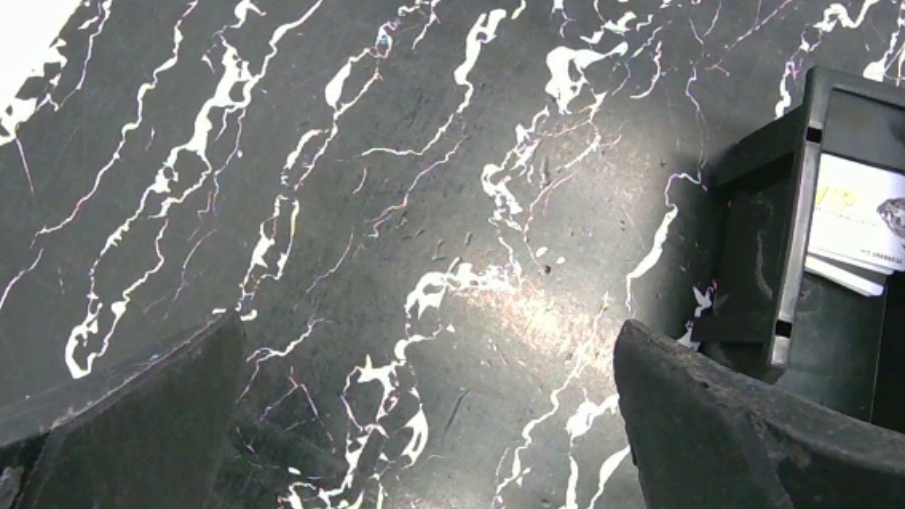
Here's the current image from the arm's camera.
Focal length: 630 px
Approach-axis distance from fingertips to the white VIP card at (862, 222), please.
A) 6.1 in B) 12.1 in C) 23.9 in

A

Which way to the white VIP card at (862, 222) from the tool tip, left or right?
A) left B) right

B

